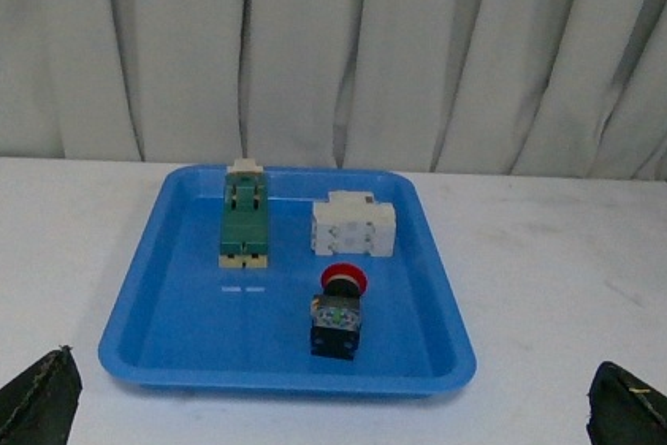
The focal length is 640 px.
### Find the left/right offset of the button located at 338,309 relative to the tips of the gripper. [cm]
4.5 cm to the right

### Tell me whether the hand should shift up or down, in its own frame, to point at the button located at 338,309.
down

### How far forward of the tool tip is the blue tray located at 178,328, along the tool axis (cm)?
approximately 31.6 cm

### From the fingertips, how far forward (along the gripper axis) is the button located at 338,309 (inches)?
approximately 11.9 in

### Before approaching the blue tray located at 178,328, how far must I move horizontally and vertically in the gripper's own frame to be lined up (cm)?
7.9 cm to the left and 25.4 cm down

